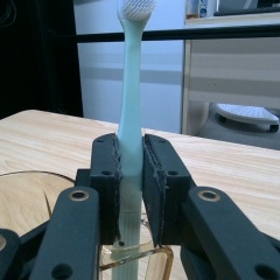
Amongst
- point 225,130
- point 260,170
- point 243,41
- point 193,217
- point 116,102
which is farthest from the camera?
point 225,130

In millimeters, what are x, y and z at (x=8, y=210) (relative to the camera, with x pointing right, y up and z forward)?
(-70, -38, 128)

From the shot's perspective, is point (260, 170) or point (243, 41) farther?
point (243, 41)

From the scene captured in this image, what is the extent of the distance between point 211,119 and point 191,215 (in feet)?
6.604

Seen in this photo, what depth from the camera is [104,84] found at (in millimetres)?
1649

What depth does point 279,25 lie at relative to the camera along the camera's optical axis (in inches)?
35.55

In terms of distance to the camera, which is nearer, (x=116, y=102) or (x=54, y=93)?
(x=54, y=93)

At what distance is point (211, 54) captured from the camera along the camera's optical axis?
1.323 m

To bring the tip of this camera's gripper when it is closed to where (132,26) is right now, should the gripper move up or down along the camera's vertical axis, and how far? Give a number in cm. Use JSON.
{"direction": "up", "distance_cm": 4.9}

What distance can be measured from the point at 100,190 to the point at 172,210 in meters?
0.023

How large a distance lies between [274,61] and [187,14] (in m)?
0.462

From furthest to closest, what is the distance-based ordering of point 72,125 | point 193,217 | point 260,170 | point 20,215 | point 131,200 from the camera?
point 72,125 → point 260,170 → point 20,215 → point 131,200 → point 193,217

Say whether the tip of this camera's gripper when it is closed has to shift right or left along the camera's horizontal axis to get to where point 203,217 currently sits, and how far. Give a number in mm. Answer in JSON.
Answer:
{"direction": "right", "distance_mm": 21}

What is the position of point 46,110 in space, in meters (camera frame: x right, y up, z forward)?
(-0.597, 0.189, 1.550)

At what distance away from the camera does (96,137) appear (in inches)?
15.95

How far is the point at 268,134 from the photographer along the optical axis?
5.759 ft

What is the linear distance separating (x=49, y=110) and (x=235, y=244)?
5.275 ft

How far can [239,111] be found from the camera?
6.214 ft

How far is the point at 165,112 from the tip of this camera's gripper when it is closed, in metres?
1.433

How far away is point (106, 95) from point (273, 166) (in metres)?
1.444

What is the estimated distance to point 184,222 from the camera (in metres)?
0.077

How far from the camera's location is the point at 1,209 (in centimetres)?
12.6

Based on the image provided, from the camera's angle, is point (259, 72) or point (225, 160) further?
point (259, 72)

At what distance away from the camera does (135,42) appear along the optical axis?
0.096 metres

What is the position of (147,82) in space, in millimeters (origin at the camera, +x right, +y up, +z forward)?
(39, 335, 1492)

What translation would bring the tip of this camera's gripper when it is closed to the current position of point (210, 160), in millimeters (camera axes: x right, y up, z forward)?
(92, -19, 219)

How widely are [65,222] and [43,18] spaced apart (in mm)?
1539
